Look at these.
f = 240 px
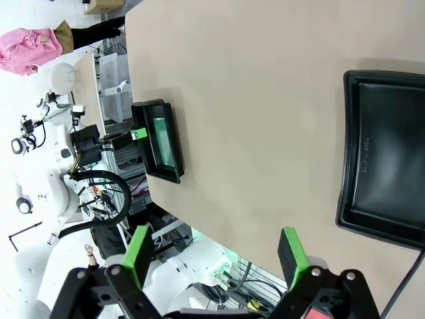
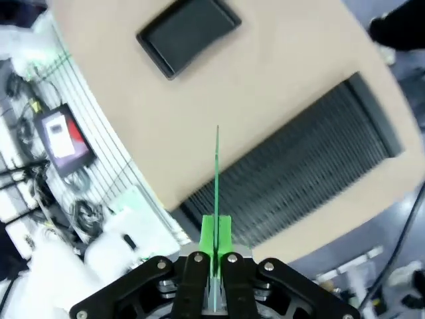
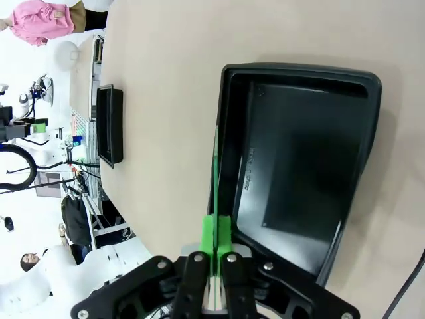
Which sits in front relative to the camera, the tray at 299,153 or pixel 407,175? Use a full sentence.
Of the tray at 299,153 and pixel 407,175, the camera is closer to pixel 407,175.

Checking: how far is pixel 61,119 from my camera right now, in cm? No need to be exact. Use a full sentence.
From where the picture was taken, pixel 61,119 is about 236 cm away.

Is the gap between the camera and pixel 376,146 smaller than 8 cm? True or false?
false

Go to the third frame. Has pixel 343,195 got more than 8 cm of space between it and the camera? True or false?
true

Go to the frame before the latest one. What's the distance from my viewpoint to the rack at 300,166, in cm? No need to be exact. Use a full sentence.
The camera depth at the rack at 300,166 is 44 cm.

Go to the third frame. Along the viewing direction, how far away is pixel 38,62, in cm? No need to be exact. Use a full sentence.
The distance from the camera to pixel 38,62 comes out to 209 cm.

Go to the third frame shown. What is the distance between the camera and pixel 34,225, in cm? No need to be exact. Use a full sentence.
Measured from the camera, pixel 34,225 is 230 cm away.

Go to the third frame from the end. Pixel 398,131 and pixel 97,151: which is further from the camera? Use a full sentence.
Between pixel 97,151 and pixel 398,131, the one that lies farther from the camera is pixel 97,151.

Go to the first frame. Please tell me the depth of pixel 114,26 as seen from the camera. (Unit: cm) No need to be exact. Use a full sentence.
Pixel 114,26 sits 208 cm from the camera.

